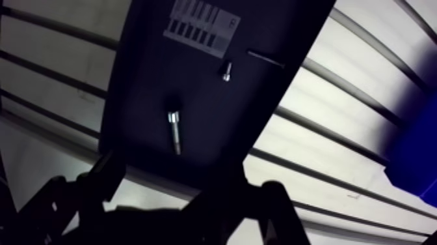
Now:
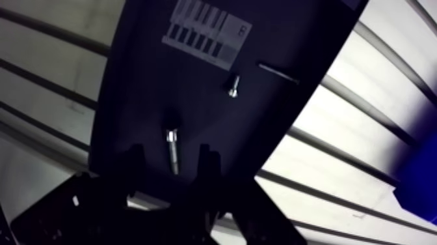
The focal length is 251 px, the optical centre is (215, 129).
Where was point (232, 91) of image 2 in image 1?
[225, 76]
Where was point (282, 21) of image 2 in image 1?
[267, 13]
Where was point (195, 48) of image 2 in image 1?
[192, 40]
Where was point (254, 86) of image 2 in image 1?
[245, 72]
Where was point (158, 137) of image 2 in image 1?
[161, 120]
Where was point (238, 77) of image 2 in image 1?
[230, 63]
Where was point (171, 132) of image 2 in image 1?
[173, 114]
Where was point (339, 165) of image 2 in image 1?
[329, 145]
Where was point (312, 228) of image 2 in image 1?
[309, 208]
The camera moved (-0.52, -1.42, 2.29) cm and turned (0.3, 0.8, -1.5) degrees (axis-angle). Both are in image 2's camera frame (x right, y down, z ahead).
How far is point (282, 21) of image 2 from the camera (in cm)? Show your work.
Same point in image 1: (267, 13)
Lens distortion: too large to triangulate
Depth ≈ 14.8 cm
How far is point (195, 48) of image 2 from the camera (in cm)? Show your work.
Same point in image 1: (192, 40)
Lens distortion: too large to triangulate
Depth ≈ 16.0 cm
